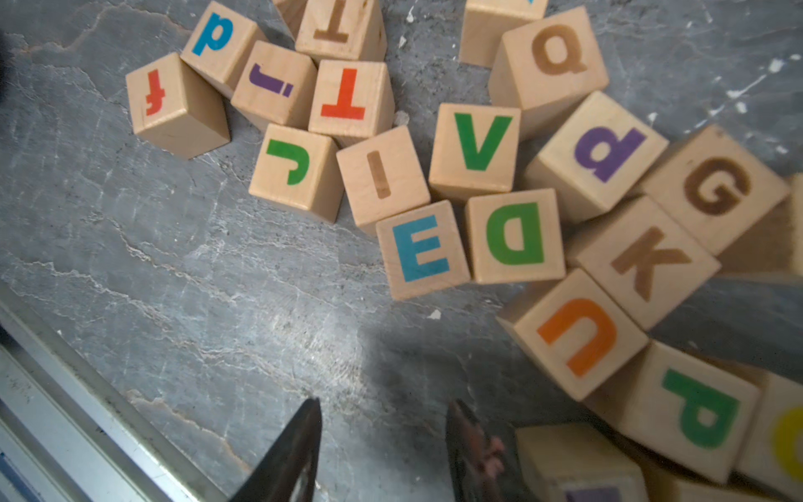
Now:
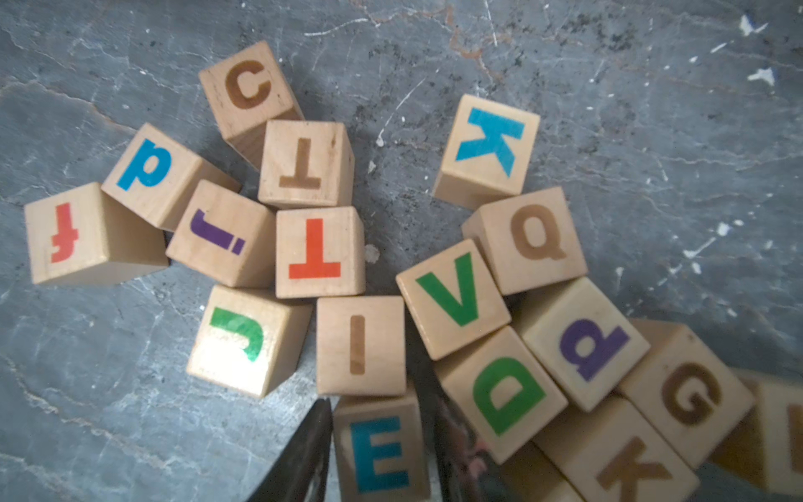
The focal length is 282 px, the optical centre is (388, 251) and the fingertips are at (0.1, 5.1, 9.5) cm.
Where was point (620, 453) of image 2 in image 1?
[636, 241]
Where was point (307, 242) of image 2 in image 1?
[340, 88]
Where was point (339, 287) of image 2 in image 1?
[361, 129]
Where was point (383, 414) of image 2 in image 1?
[421, 215]
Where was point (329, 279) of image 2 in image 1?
[353, 121]
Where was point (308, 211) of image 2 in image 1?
[345, 62]
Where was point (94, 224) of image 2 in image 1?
[176, 83]
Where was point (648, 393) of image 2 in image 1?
[668, 188]
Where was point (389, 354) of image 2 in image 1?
[407, 171]
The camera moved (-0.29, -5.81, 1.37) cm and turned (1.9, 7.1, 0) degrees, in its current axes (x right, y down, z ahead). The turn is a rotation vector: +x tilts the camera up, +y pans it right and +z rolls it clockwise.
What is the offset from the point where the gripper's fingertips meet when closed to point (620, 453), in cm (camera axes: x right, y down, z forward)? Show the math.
In image 1: (636, 241)
Lens distortion: small
Corrected for the turn = (636, 241) rotated by (-1.9, -7.1, 0) degrees = (580, 251)
Disparity in y = 251 - 453 = -202 px
Pixels from centre = 251 - 251 = 0 px
Depth = (focal length · move down - pixels from centre · move ahead) / disparity = (282 · (-5.81) - 0 · 1.37) / (-202) = (-1638.42 - 0) / (-202) = -1638.42 / (-202) = 8.1 cm
Right of the camera ≈ 6.7 cm
Down from the camera ≈ 5.4 cm
From the fingertips = (right, down, depth) - fingertips = (6.7, 5.4, 8.1) - (0.1, 5.1, 9.5) = (6.6, 0.3, -1.4) cm
Between the fingers? no
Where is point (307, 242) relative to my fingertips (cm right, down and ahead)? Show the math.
In image 1: (340, 88)
Lens distortion: small
Corrected for the turn = (340, 88) rotated by (-1.9, -7.1, 0) degrees = (304, 96)
Disparity in y = 96 - 242 = -146 px
Pixels from centre = 96 - 251 = -155 px
Depth = (focal length · move down - pixels from centre · move ahead) / disparity = (282 · (-5.81) - (-155) · 1.37) / (-146) = (-1638.42 - (-212.35)) / (-146) = -1426.07 / (-146) = 9.8 cm
Right of the camera = (x - centre x) · depth / focal length = (307 - 388) · 9.8 / 282 = -2.8 cm
Down from the camera = (y - centre y) · depth / focal length = (242 - 251) · 9.8 / 282 = -0.3 cm
From the fingertips = (right, down, depth) - fingertips = (-2.8, -0.3, 9.8) - (0.1, 5.1, 9.5) = (-2.9, -5.4, 0.3) cm
Between the fingers? no
